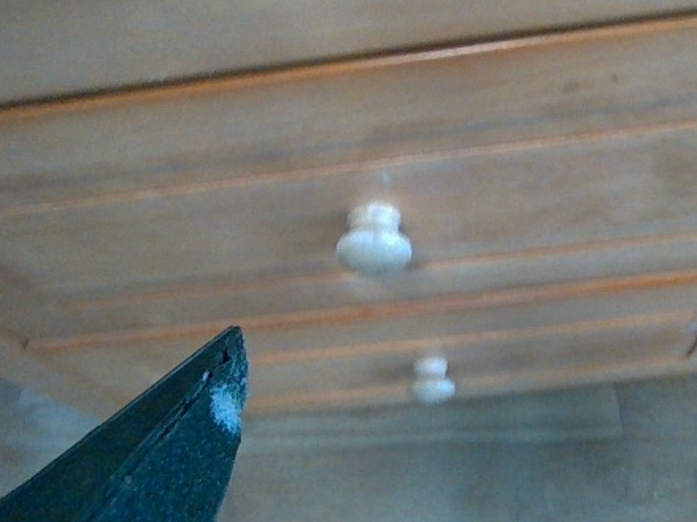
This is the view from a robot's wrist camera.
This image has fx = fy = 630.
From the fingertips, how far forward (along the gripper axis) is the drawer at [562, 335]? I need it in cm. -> About 16.8 centimetres along the axis.
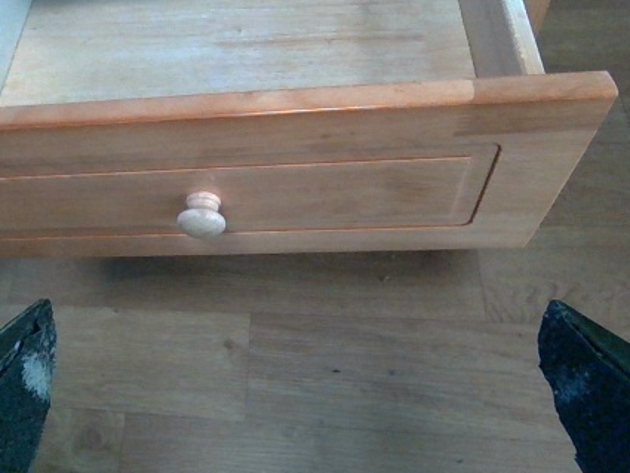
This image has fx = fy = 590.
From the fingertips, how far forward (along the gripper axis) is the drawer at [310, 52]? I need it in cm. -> About 32.1 centimetres along the axis.
